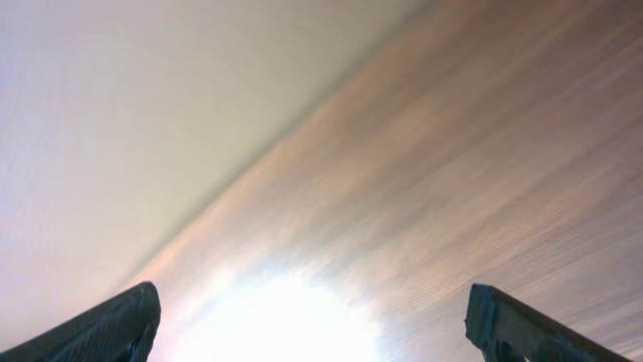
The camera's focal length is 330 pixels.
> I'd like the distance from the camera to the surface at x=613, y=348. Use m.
0.306 metres
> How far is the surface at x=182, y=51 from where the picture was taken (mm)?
456 millimetres
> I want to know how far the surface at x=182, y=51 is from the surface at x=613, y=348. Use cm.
59.9 centimetres
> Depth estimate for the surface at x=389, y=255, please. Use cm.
45.2 centimetres
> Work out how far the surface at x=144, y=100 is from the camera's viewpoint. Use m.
0.484 metres
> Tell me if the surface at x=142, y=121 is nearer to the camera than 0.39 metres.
No
